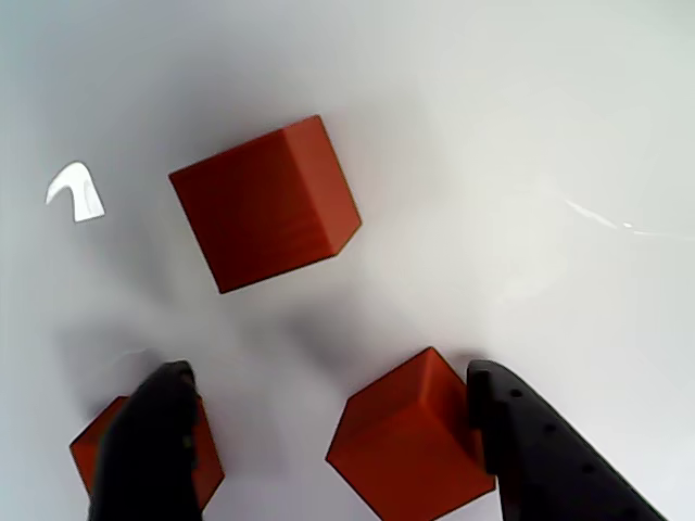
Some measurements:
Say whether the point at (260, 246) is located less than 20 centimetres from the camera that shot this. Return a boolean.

True

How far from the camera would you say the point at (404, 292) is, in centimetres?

10

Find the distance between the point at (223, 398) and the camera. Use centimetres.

11

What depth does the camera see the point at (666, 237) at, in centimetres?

9

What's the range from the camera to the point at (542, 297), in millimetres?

97

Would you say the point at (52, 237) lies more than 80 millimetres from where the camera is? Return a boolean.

True

